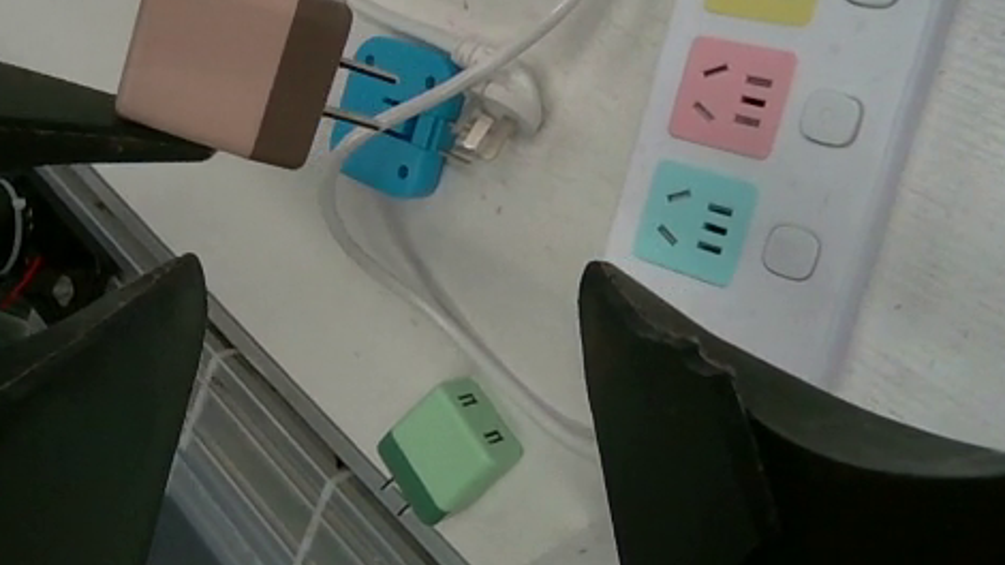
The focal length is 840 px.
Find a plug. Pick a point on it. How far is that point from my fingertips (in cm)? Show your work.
Where the fingertips would meet: pixel (390, 277), depth ≈ 14.9 cm
Plug: pixel (452, 448), depth ≈ 32.9 cm
Ahead = object depth - fingertip depth = 32.9 - 14.9 = 18.0 cm
Right of the fingertips ≈ 1.7 cm
Down from the fingertips ≈ 8.7 cm
Distance = sqrt(ahead^2 + right^2 + down^2) = sqrt(18.0^2 + 1.7^2 + 8.7^2) = 20.1 cm
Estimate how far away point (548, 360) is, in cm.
33.4
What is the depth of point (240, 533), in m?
0.44
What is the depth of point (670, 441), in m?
0.10
